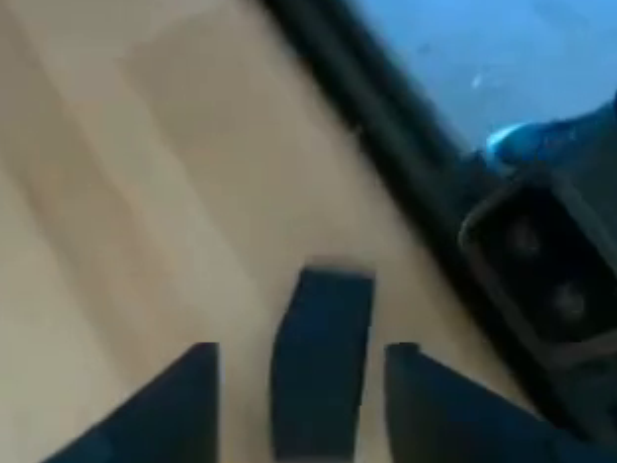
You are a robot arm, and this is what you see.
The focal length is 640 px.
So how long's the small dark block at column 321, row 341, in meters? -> About 0.049 meters.
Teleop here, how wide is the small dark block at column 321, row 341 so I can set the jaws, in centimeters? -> About 2.2 centimeters.
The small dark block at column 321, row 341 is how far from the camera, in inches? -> About 6.1 inches.
